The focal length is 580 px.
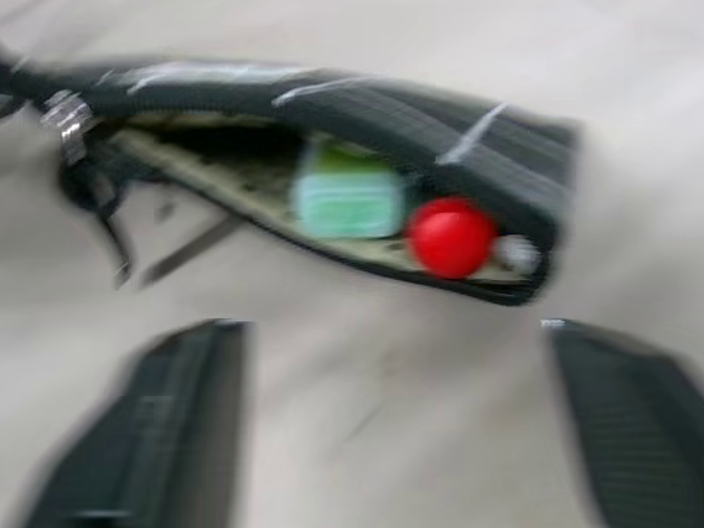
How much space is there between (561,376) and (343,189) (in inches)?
3.78

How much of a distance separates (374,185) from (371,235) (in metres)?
0.016

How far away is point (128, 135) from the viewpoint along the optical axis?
0.673 feet

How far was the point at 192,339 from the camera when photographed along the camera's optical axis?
0.081 metres

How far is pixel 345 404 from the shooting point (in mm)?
183

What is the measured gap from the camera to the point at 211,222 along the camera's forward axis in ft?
0.749

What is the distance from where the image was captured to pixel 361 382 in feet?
0.611

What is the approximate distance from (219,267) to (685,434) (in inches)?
6.95

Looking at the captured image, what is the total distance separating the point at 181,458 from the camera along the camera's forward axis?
0.062 m

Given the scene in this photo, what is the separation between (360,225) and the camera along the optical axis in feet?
0.585

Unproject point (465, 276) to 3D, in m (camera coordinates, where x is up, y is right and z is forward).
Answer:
(-0.004, 0.032, 0.163)

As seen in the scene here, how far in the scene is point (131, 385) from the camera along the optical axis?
0.069 m

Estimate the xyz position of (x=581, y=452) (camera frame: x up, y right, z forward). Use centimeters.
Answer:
(-3.0, 3.6, 9.1)

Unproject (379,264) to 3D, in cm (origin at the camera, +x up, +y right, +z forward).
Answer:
(0.0, 0.8, 18.4)

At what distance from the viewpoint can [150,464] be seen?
0.059 meters
